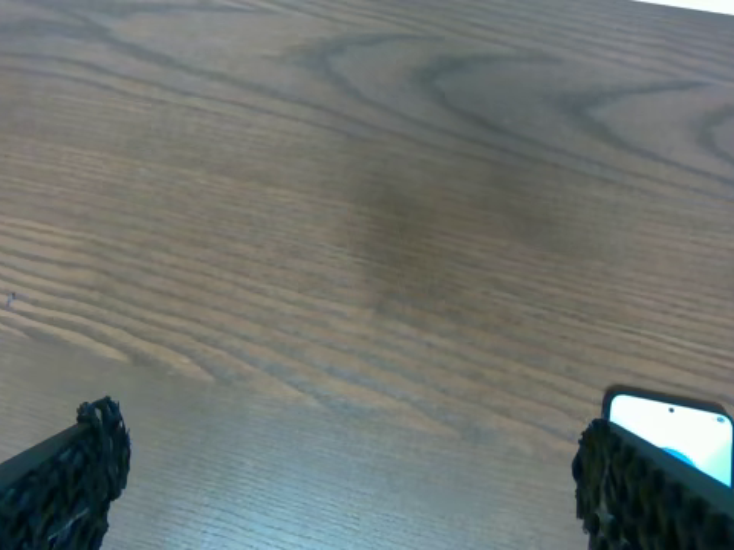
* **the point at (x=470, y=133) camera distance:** 14.4 inches
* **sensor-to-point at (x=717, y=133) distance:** 14.3 inches
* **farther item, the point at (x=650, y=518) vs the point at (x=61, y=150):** the point at (x=61, y=150)
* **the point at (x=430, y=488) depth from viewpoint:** 12.0 inches
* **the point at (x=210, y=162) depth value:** 14.2 inches
